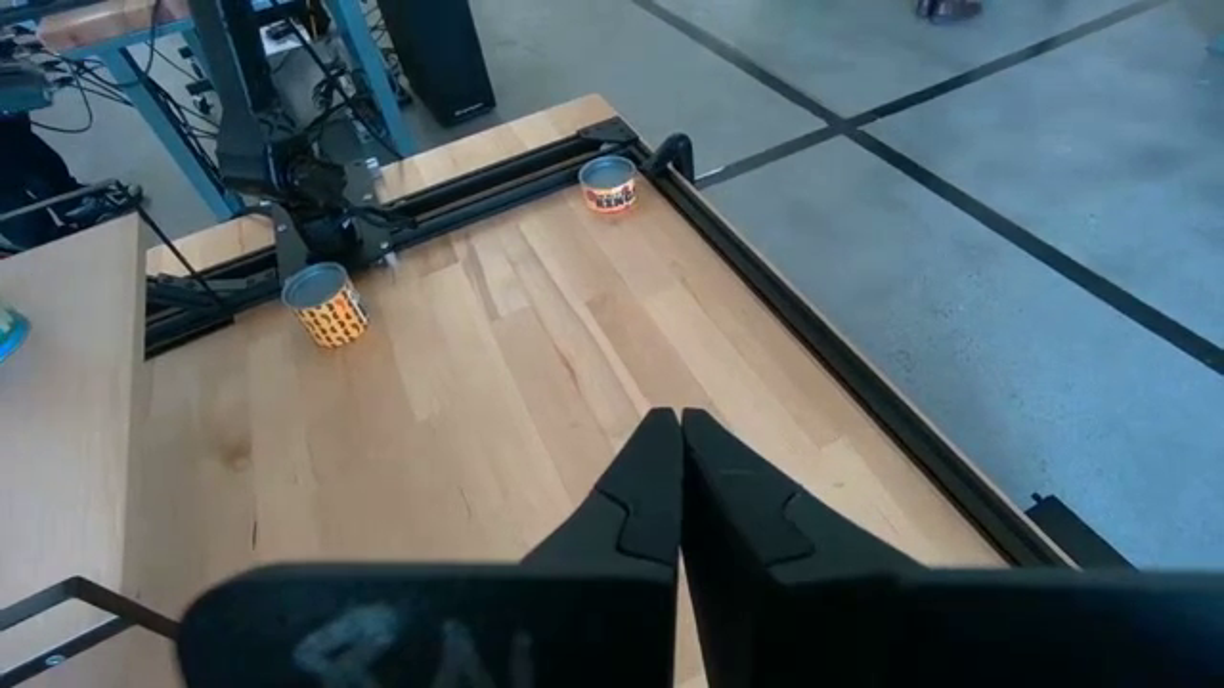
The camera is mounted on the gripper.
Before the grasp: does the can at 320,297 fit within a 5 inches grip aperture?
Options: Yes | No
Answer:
Yes
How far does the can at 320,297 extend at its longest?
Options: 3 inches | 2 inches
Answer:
3 inches
